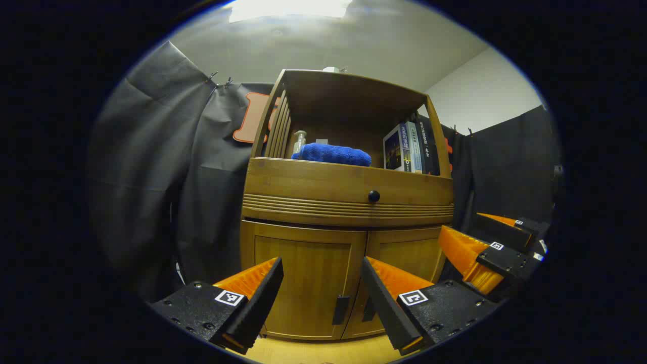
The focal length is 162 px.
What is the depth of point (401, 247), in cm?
32.8
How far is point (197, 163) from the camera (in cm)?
56.5
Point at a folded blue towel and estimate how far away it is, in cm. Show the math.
Position in the image: (333, 154)
Endpoints: (301, 150), (371, 157)
Apparent span = sqrt((371 - 301)**2 + (157 - 150)**2) = 70 px
True span ~ 17.8 cm
Distance = focal length * true span / apparent span = 162 * 17.8 / 70 = 41.2 cm
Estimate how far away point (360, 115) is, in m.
0.736
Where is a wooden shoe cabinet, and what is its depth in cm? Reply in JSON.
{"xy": [349, 194], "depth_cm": 33.6}
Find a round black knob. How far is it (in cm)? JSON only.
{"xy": [373, 196], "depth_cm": 32.6}
